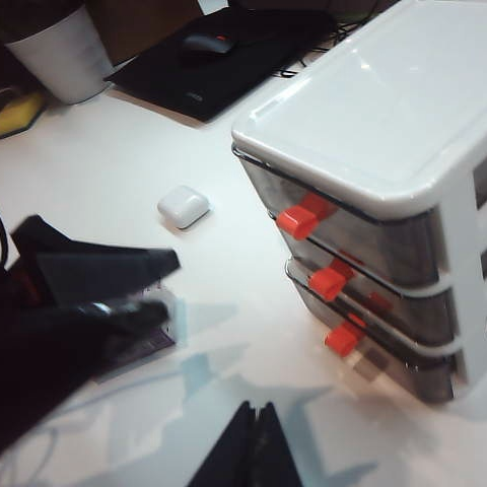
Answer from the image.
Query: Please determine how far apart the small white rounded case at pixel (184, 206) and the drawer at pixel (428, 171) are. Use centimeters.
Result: 34.0 centimeters
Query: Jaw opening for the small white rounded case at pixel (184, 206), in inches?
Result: 1.6 inches
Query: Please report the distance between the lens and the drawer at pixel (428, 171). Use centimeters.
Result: 17.8 centimeters
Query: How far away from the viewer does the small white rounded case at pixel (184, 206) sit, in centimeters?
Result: 47.3 centimeters
